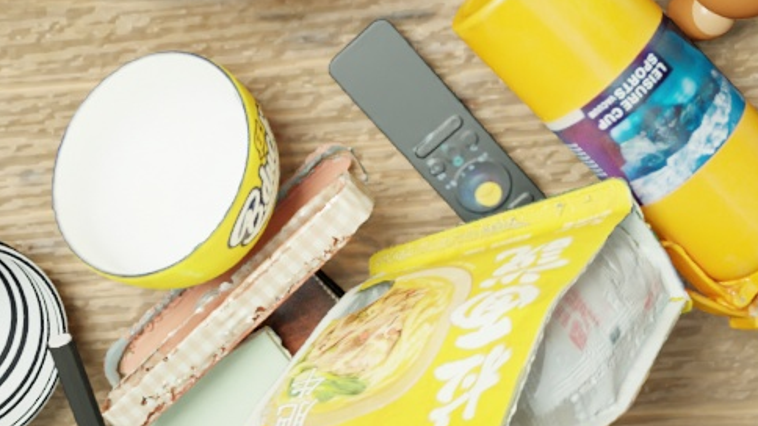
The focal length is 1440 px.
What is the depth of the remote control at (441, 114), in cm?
74.1
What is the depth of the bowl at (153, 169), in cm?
72.3
